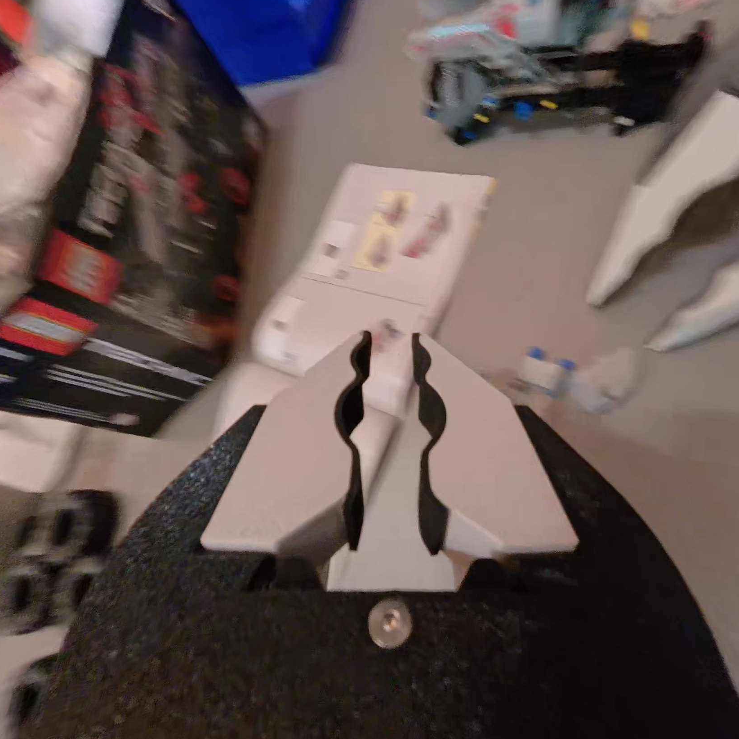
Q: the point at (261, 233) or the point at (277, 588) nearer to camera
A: the point at (277, 588)
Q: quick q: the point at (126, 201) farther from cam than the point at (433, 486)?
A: yes
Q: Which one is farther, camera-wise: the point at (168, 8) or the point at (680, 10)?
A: the point at (168, 8)
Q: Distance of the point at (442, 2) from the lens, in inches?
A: 9.2 inches
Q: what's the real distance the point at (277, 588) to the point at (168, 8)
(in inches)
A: 15.8 inches
